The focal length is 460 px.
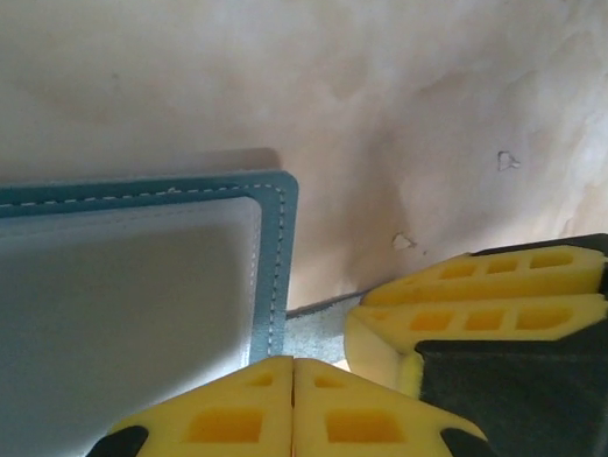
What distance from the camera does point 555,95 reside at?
0.163 metres

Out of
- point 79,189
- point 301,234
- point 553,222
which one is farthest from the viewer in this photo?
point 553,222

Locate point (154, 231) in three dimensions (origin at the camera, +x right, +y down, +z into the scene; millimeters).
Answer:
(-29, 1, 87)

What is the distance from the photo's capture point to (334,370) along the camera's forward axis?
84 millimetres

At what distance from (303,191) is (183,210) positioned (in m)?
0.031

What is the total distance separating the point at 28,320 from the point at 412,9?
105 millimetres

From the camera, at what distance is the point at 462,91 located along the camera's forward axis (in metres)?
0.131

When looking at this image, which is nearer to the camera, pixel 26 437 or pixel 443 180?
pixel 26 437

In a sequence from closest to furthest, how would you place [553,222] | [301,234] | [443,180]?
[301,234]
[443,180]
[553,222]

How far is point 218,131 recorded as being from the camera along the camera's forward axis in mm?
90

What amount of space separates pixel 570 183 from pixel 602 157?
0.027 meters

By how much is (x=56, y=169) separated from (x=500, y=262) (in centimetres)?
11.1

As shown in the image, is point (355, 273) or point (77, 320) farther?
point (355, 273)

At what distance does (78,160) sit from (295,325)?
0.229 feet

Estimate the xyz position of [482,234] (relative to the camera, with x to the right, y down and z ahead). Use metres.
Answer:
(0.065, 0.002, 0.168)

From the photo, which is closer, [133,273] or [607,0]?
[133,273]

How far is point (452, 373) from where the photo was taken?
8.9 centimetres

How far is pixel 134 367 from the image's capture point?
3.76 inches

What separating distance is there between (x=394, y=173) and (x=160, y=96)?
0.225ft

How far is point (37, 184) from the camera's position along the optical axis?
0.238 feet

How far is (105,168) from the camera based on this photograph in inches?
3.12

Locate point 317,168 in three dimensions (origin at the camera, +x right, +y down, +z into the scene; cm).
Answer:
(0.3, -1.4, 10.9)

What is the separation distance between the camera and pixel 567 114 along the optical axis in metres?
0.174
